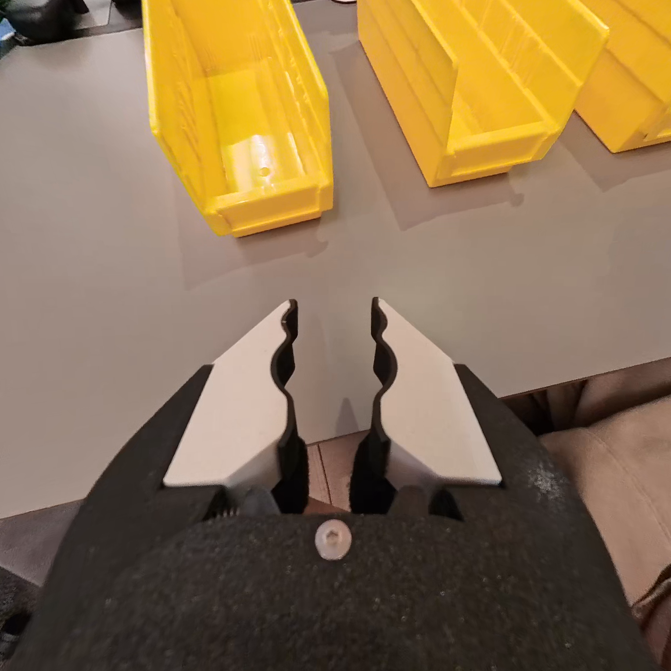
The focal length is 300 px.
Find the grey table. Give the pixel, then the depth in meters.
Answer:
(80, 286), 0.256 meters

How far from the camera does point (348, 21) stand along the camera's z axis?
0.390m

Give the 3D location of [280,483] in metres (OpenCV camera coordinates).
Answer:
(-0.035, 0.096, 0.194)

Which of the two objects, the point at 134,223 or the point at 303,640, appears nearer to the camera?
the point at 303,640

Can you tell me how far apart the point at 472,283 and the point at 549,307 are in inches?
2.36

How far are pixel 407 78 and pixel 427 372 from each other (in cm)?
29.1

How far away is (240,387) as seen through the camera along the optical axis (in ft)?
0.281

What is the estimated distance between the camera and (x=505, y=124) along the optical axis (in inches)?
10.67

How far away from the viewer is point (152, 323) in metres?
0.240

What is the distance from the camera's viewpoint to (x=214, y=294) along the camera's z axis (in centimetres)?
24.7

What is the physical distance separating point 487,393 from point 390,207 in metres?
0.232

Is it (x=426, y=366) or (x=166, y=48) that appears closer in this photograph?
(x=426, y=366)

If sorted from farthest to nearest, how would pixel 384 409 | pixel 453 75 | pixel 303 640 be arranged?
pixel 453 75, pixel 384 409, pixel 303 640

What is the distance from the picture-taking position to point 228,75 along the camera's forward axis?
35.6 cm

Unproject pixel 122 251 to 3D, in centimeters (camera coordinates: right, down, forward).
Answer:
(-19.0, -7.6, 26.8)

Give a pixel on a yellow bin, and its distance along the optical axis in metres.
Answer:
(244, 107), 0.333 metres

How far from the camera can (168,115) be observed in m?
0.194

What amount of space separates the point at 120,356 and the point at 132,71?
1.258ft

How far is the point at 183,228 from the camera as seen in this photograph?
274 millimetres
